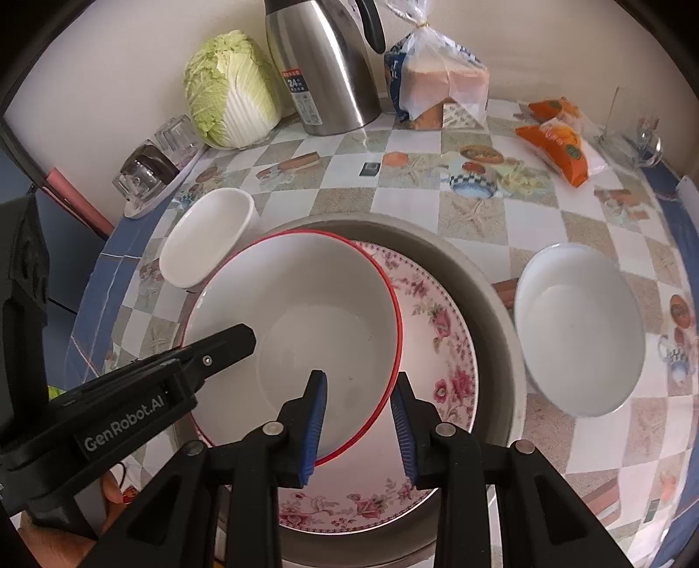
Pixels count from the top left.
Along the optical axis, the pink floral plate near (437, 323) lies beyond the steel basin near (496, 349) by 2.6 centimeters.
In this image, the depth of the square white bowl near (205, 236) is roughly 26.3 centimeters.
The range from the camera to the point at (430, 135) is 28.1 centimeters.
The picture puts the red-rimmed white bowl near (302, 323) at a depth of 17.1 centimeters.
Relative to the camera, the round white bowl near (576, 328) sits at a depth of 15.4 centimeters.
